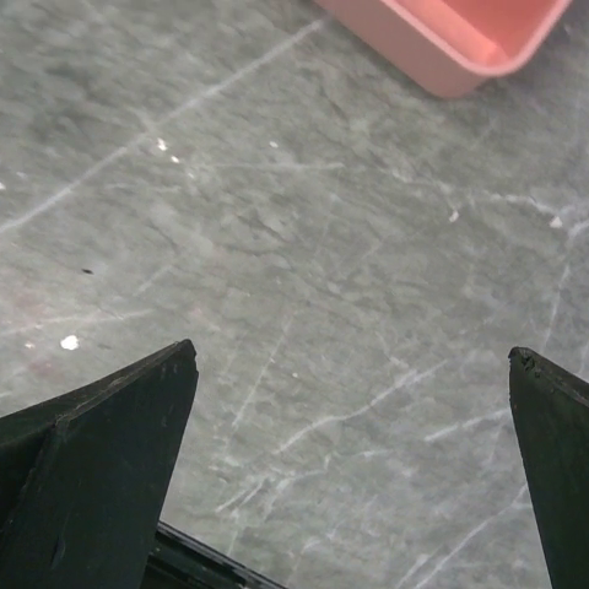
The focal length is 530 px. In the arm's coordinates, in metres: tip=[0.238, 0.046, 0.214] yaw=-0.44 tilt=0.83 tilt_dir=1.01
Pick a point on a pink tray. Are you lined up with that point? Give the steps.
Pink tray: at (476, 33)
Spot straight below the gripper: (324, 303)
Offset right in the image ≈ 0.104 m
Offset up in the image ≈ 0.181 m
Image right, in the arm's axes = (cos(yaw), sin(yaw)) = (cos(-0.44), sin(-0.44)) = (0.905, -0.426)
Image up, in the arm's axes = (-sin(yaw), cos(yaw)) = (0.426, 0.905)
Move = offset right · image right + offset up · image up = 0.104 · (0.905, -0.426) + 0.181 · (0.426, 0.905) = (0.171, 0.120) m
New position = tip + move = (0.238, 0.046) + (0.171, 0.120) = (0.409, 0.166) m
Length of the move = √(0.171² + 0.120²) = 0.209 m
Lined up (within 0.02 m)? 0.209 ≥ 0.02, so no
